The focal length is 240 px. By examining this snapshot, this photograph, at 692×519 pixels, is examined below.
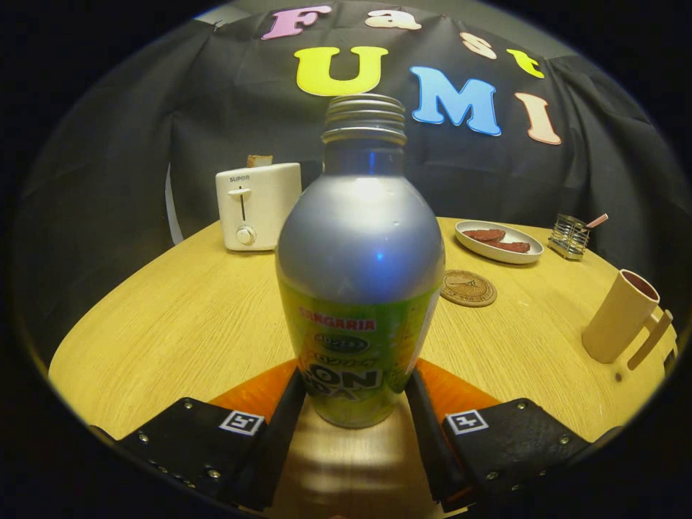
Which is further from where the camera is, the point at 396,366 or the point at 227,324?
the point at 227,324

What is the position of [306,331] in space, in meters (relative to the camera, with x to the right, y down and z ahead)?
(-0.015, 0.031, 0.084)

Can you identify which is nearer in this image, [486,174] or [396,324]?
[396,324]

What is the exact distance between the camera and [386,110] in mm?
66

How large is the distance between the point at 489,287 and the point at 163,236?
101.5cm

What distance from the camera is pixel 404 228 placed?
70 millimetres

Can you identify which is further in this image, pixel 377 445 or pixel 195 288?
pixel 195 288

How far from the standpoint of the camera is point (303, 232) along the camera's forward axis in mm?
73

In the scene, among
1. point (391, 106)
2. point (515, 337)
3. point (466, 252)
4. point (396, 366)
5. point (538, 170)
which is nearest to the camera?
point (391, 106)

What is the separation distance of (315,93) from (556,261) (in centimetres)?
85.7

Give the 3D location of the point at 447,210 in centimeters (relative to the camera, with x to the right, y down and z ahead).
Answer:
(33.5, -19.2, 72.3)

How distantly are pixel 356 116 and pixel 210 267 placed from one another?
377mm

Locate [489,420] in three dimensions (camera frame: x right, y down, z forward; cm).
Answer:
(5.3, 6.9, 5.6)

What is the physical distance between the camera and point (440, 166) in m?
0.66

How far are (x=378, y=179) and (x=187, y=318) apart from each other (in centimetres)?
27.9

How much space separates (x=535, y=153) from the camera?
602mm

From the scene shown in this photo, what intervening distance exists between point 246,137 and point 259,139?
0.165 ft

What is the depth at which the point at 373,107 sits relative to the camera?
65 millimetres

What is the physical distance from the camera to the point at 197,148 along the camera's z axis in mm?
623

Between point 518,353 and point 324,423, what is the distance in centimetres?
20.4

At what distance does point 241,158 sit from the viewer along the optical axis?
65.8 centimetres

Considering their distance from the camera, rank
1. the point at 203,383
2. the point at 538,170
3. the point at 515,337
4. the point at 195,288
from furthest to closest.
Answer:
the point at 538,170, the point at 195,288, the point at 515,337, the point at 203,383

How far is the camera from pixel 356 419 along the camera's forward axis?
0.11 m
